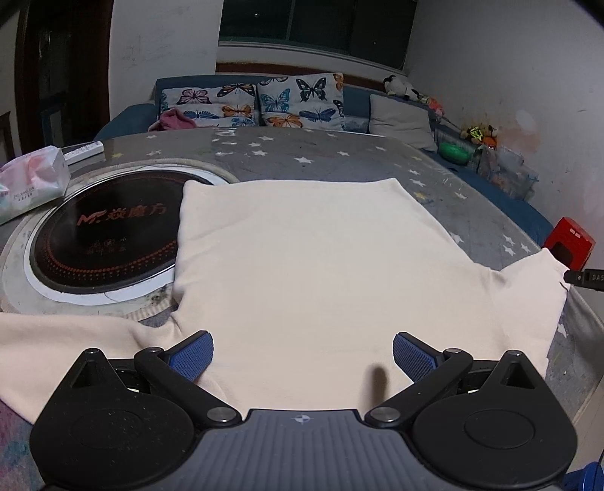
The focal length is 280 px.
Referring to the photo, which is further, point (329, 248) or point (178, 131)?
point (178, 131)

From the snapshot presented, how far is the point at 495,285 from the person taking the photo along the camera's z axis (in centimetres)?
21.9

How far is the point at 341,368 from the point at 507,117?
2426mm

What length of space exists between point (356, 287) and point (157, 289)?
15.0cm

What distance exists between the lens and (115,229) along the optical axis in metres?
0.236

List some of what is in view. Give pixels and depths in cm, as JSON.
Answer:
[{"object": "round black cooker plate", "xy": [102, 234], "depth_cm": 22.8}, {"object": "cream shirt", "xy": [310, 264], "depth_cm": 22.1}]

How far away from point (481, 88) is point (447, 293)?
2523 millimetres

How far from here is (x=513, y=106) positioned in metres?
1.442

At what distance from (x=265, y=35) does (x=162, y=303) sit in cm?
275.7

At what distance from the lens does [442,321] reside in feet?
0.629

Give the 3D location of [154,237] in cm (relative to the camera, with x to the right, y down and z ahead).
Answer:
(-14.0, -2.6, 23.6)

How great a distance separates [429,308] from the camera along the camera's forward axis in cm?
20.0

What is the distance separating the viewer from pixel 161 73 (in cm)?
137.0

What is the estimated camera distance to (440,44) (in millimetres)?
1856

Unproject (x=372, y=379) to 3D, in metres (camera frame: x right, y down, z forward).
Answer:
(0.040, 0.067, 0.152)

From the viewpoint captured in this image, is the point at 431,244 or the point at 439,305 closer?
the point at 439,305

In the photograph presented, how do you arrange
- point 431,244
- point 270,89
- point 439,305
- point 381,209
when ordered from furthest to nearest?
point 270,89 → point 381,209 → point 431,244 → point 439,305

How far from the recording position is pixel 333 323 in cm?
18.0
